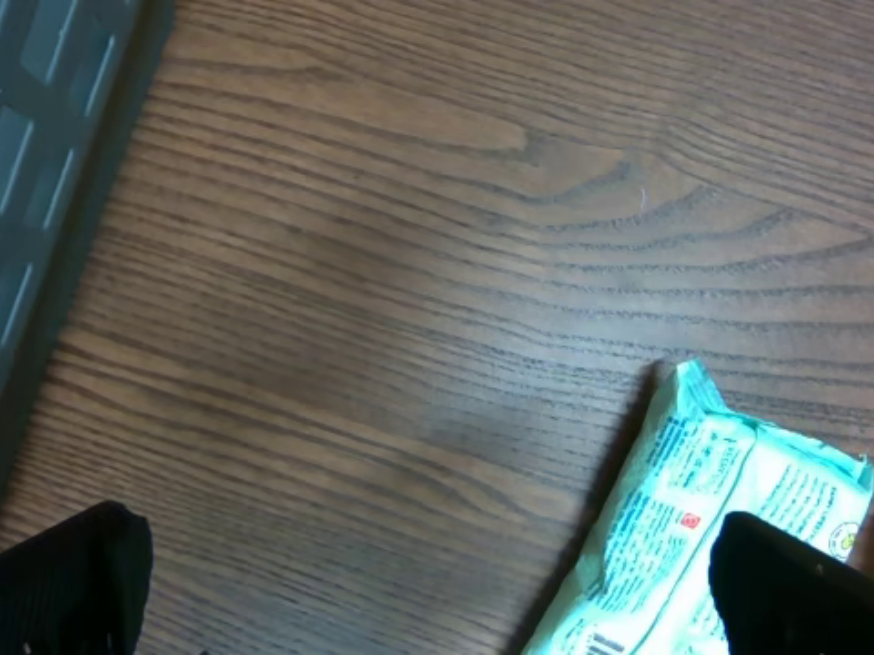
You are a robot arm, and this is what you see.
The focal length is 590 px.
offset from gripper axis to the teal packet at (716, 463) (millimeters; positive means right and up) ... 91, -46
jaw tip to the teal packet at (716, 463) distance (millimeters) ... 127
